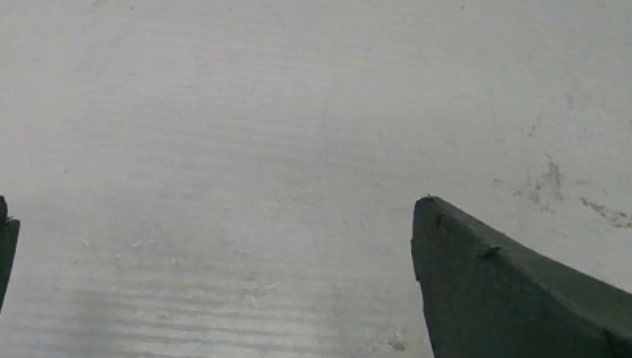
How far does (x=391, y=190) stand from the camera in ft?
0.734

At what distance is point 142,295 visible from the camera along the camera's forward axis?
20.2cm

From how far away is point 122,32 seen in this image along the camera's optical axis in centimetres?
23.3

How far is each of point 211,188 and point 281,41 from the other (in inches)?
2.34

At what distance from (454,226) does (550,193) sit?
0.377 feet

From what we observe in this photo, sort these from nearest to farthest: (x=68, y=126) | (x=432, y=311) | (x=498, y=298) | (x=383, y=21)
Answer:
(x=498, y=298) → (x=432, y=311) → (x=68, y=126) → (x=383, y=21)

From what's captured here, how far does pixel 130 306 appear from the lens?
0.201 metres

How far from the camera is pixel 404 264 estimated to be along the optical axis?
21.5 cm

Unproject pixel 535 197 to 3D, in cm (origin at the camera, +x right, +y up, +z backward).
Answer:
(6.9, -0.6, -22.8)

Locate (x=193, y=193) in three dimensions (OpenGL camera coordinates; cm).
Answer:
(-4.0, -0.4, -21.5)

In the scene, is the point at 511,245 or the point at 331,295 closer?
the point at 511,245

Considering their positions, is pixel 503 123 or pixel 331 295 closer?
pixel 331 295

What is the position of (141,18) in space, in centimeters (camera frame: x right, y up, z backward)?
(-6.3, 5.8, -23.6)

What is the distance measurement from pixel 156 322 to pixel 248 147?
0.062 metres

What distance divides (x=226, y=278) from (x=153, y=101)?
0.065 meters

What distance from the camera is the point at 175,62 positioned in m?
0.231

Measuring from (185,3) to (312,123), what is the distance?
0.213 ft

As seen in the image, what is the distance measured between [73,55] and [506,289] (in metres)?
0.177

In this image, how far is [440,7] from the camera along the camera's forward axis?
0.821ft

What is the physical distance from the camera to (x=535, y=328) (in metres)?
0.093

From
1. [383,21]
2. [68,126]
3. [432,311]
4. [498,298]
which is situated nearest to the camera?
[498,298]

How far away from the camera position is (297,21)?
242 millimetres
